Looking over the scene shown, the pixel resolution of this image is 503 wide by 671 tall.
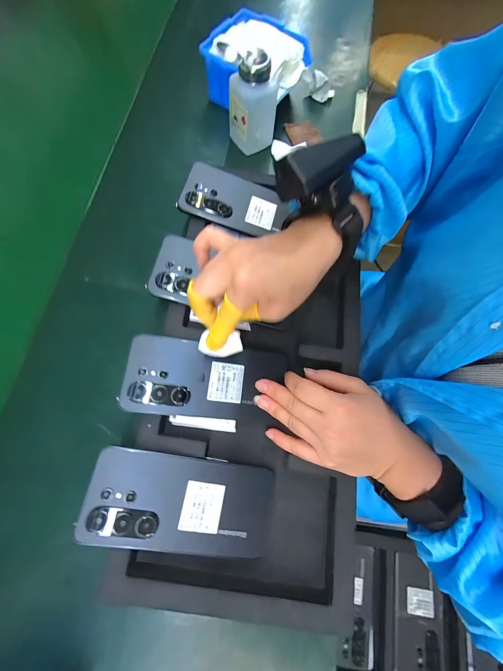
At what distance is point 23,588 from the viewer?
0.767 feet

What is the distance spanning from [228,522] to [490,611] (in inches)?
7.85

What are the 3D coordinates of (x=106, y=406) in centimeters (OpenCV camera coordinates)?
(-16.5, 8.1, 28.6)

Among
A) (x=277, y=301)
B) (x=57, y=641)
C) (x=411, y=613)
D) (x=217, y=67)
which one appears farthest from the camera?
(x=411, y=613)

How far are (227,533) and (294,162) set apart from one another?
1.032ft

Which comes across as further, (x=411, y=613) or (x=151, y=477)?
(x=411, y=613)

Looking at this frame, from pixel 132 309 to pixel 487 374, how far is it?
1.108ft

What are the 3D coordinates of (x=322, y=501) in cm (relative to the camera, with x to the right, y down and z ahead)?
(7.1, 16.5, 25.0)

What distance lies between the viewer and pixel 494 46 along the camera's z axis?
17.7 cm

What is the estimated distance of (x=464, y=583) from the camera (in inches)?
7.24

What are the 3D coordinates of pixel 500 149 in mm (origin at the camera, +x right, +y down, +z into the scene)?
(168, -125, 170)

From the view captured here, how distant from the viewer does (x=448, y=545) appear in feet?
0.639

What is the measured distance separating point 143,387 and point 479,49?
1.264ft

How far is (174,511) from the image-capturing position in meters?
0.231

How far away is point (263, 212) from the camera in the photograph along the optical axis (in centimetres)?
33.4

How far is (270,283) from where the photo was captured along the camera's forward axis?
19.2cm

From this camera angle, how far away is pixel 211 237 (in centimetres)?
21.7

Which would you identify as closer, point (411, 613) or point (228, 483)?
point (228, 483)

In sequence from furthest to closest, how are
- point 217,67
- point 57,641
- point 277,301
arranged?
1. point 217,67
2. point 57,641
3. point 277,301

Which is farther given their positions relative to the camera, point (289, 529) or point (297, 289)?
point (289, 529)

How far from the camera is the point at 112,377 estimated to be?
0.980 ft

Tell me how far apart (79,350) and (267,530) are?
11.12 inches

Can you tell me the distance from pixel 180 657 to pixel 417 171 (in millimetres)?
510
